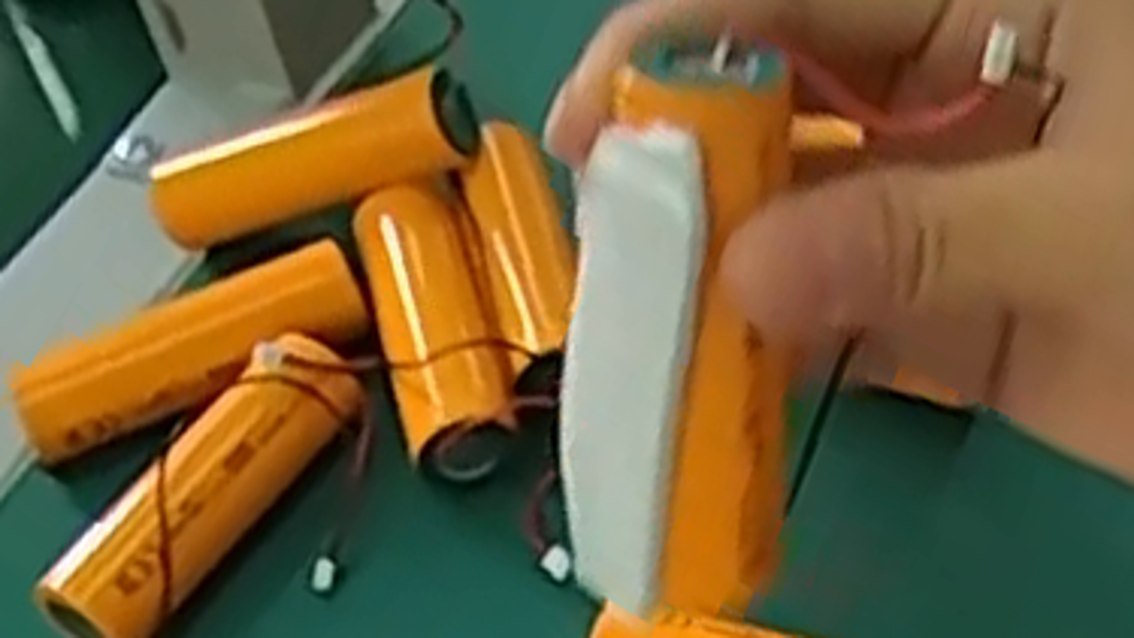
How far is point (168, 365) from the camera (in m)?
0.41
